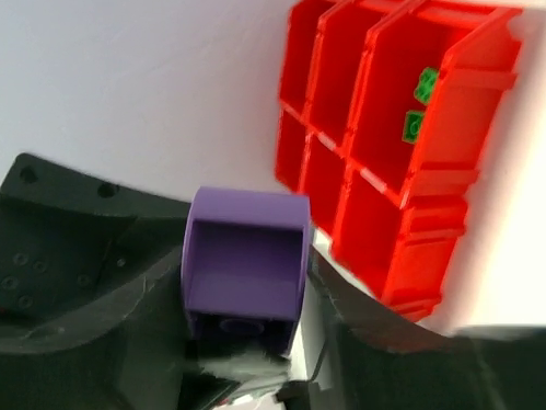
(1) Give the depth of the joined purple studded plastic block relative to the camera.
a) 63 mm
b) 115 mm
Solution: b
